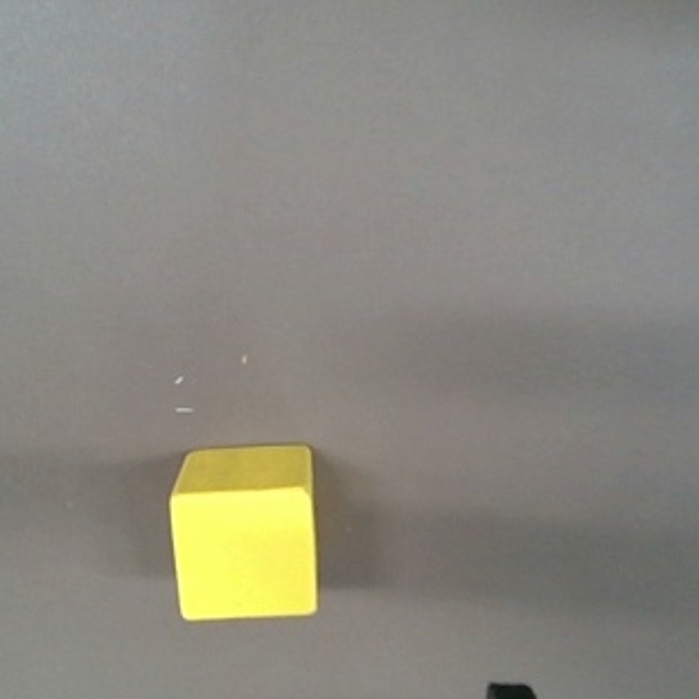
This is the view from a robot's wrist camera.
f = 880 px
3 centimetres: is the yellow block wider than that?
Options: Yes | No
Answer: Yes
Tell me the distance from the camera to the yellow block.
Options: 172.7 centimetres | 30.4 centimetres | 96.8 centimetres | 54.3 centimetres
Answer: 30.4 centimetres
